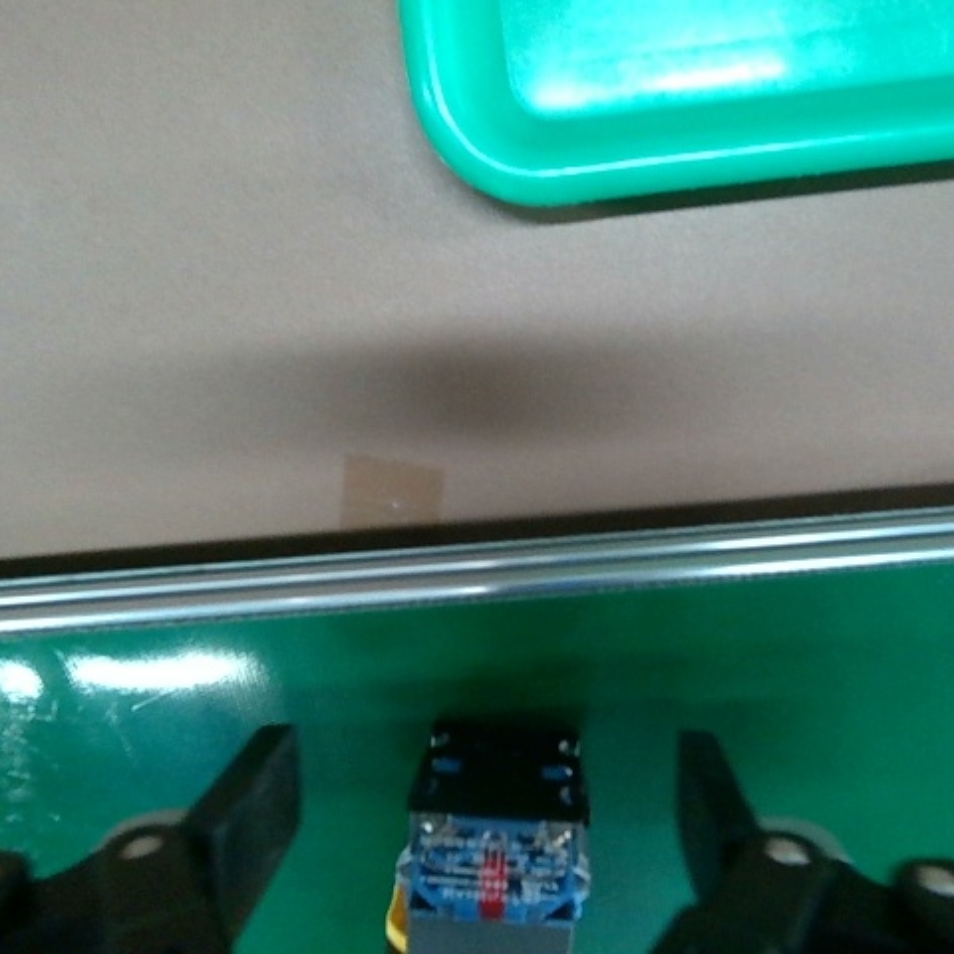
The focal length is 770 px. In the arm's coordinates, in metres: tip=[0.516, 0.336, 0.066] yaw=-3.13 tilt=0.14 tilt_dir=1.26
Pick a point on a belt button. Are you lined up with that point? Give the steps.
Belt button: pixel (495, 825)
Where the gripper would land: (493, 760)
Error right in the image ≈ 0.002 m
Error up in the image ≈ -0.008 m
Image right, in the arm's axes = (cos(yaw), sin(yaw)) = (cos(-3.13), sin(-3.13)) = (-1.000, -0.012)
Image up, in the arm's axes = (-sin(yaw), cos(yaw)) = (0.012, -1.000)
Move = error right × image right + error up × image up = 0.002 × (-1.000, -0.012) + (-0.008) × (0.012, -1.000) = (-0.002, 0.008) m
New position = tip + move = (0.516, 0.336) + (-0.002, 0.008) = (0.514, 0.344) m
Length of the move = √((-0.002)² + 0.008²) = 0.008 m
Lined up (within 0.02 m)? 0.008 < 0.02, so yes
